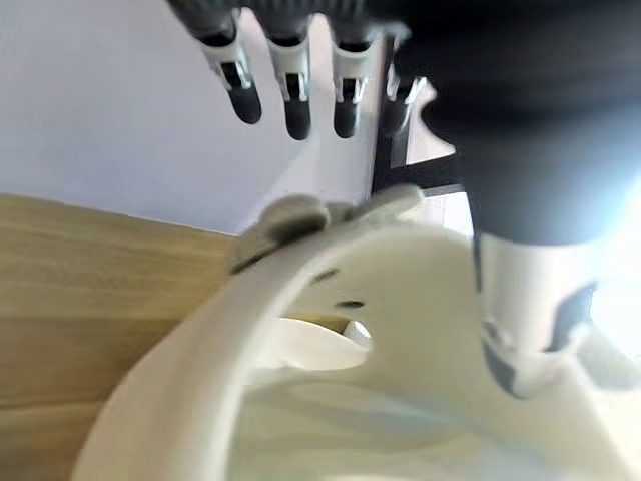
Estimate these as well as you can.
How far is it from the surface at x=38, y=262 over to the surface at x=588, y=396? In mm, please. 165 mm
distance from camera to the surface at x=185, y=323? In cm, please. 7.6 cm
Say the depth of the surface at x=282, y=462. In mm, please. 78 mm
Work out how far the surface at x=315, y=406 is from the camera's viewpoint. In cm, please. 9.9 cm
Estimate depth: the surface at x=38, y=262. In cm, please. 10.8 cm
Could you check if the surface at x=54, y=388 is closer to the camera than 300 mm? Yes
